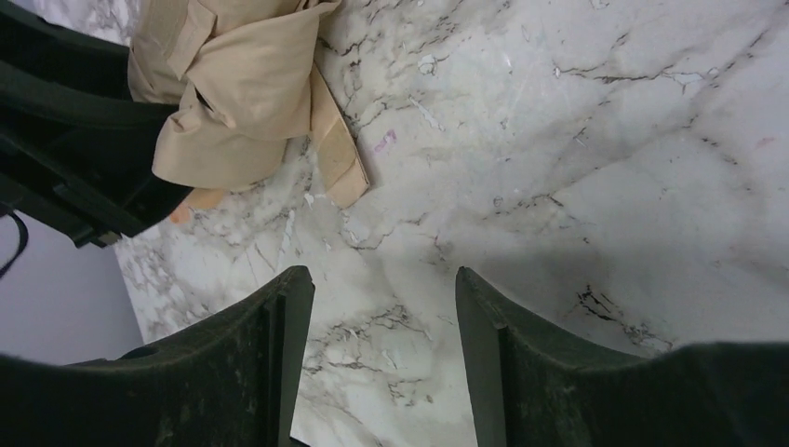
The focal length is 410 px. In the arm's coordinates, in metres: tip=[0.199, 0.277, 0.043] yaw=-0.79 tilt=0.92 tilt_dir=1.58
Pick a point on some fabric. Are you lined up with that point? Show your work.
Fabric: pixel (222, 64)
Spot straight below the gripper: (433, 256)
Gap right in the image ≈ -0.062 m
Gap up in the image ≈ 0.077 m
Image right, in the arm's axes = (cos(yaw), sin(yaw)) = (cos(-0.79), sin(-0.79)) = (0.704, -0.710)
Image up, in the arm's axes = (-sin(yaw), cos(yaw)) = (0.710, 0.704)
Move = gap right × image right + gap up × image up = -0.062 × (0.704, -0.710) + 0.077 × (0.710, 0.704) = (0.011, 0.098) m
Goal = tip + move = (0.199, 0.277) + (0.011, 0.098) = (0.210, 0.375) m
Length of the move = √(0.011² + 0.098²) = 0.099 m
Lined up (within 0.02 m)? 0.099 ≥ 0.02, so no
